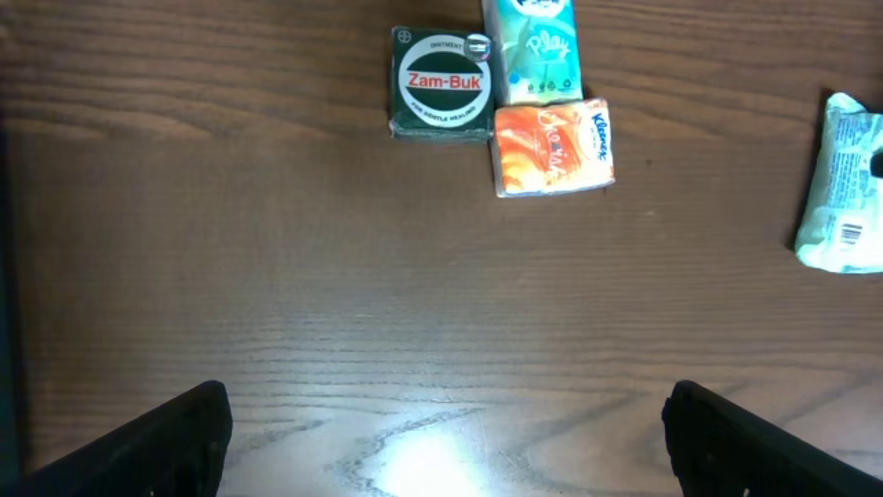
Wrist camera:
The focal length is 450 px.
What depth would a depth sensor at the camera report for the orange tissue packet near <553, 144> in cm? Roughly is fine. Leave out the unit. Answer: 27
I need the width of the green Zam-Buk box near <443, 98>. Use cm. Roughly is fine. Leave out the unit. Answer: 6
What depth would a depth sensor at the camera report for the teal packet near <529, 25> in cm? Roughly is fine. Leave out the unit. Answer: 27
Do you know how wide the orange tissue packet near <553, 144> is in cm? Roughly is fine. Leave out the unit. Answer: 7
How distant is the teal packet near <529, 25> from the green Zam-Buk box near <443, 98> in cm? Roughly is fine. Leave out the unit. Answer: 7
